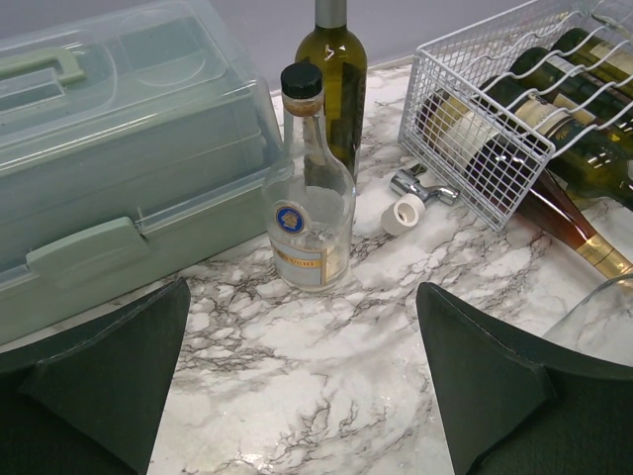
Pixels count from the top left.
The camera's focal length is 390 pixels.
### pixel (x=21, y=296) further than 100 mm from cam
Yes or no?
Yes

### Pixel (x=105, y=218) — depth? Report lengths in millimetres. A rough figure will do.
351

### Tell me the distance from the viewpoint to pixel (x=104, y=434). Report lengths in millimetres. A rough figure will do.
92

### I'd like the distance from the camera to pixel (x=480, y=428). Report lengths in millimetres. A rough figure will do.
92

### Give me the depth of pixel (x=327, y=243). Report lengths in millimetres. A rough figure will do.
365

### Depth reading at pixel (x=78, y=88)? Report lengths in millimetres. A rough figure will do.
330

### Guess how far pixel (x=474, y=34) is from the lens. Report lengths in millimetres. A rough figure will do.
502

